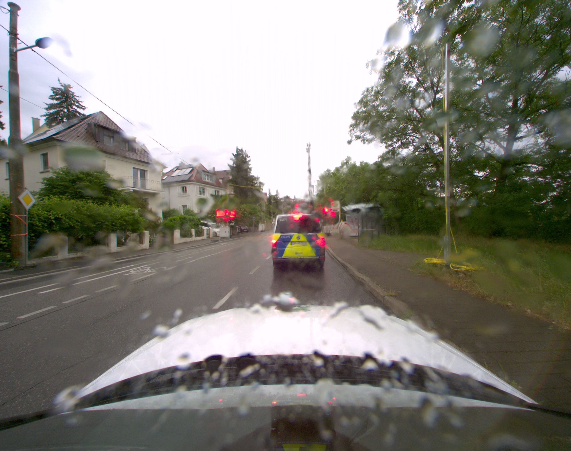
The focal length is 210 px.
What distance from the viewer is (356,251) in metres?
10.7

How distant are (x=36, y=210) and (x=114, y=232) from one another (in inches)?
172

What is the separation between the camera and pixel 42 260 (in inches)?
339

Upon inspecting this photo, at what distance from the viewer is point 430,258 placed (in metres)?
5.64

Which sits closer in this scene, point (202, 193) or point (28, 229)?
point (28, 229)

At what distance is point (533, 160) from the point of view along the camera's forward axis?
11906 mm

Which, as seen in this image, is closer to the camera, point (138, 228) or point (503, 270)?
point (503, 270)

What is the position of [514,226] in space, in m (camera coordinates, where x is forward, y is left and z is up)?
(11.47, -12.05, -0.14)

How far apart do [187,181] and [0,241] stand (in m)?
28.3

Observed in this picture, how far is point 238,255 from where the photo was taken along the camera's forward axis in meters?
10.9

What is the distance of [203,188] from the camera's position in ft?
127

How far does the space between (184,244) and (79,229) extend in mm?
7236

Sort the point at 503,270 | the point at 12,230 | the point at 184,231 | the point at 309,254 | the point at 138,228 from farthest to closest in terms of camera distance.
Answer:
the point at 184,231, the point at 138,228, the point at 12,230, the point at 309,254, the point at 503,270

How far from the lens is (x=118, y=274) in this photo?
22.1 feet

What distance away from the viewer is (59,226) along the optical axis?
9188 mm

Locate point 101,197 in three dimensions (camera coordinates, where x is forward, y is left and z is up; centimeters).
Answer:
(1423, 1255, 177)

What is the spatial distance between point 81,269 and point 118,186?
995 cm

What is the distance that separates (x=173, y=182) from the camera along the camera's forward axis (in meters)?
35.5

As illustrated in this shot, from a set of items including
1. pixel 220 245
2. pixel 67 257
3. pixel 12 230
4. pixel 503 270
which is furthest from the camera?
pixel 220 245

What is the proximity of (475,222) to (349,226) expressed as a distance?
864 cm

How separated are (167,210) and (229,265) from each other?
29.8 meters

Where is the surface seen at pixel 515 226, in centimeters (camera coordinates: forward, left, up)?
(1190, -1260, -10)
